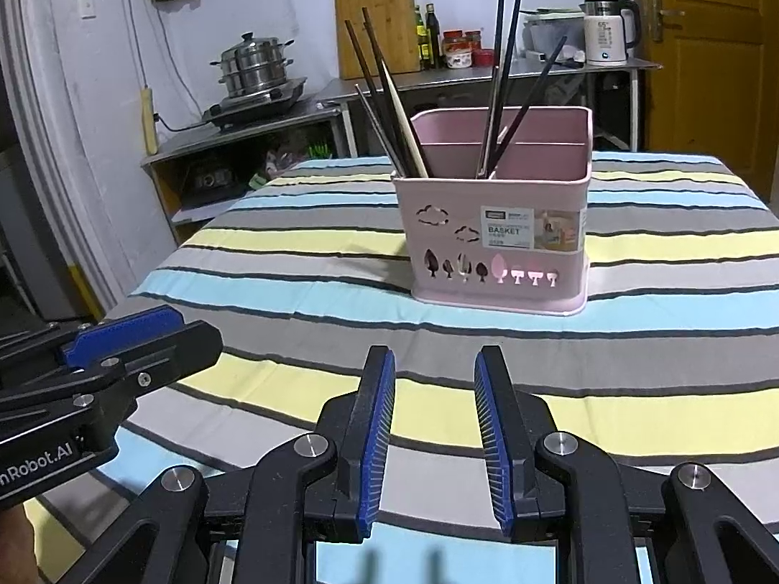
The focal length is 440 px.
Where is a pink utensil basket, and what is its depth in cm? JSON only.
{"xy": [499, 242], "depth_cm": 31.9}
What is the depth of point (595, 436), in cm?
22.8
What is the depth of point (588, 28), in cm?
128.6
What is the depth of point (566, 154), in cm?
31.2
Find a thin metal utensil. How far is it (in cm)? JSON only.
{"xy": [488, 135], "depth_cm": 30.0}
